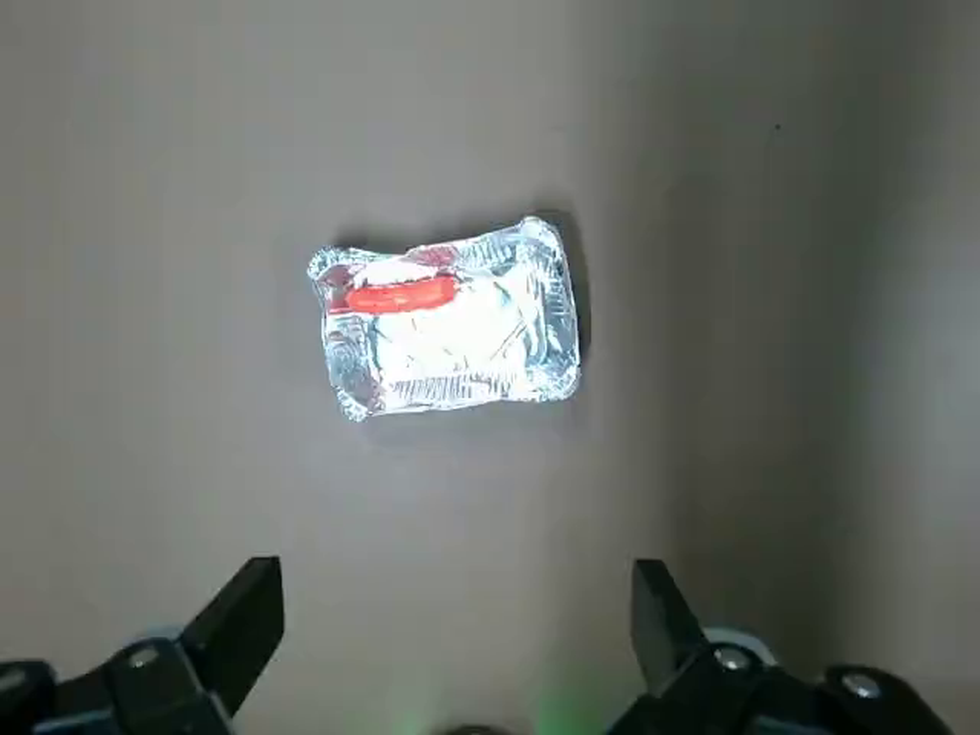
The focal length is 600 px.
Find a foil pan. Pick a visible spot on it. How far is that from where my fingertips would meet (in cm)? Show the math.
Where the fingertips would meet: at (461, 568), depth ≈ 15.6 cm
Foil pan: at (464, 322), depth ≈ 53.5 cm
Forward = object depth - fingertip depth = 53.5 - 15.6 = 37.9 cm
Right of the fingertips ≈ -1.7 cm
Down from the fingertips ≈ -9.9 cm
Total distance = √(forward² + right² + down²) = √(37.9² + (-1.7)² + (-9.9)²) = 39.2 cm
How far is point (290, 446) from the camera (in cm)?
59.5
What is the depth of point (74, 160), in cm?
54.3
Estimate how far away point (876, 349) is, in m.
0.547
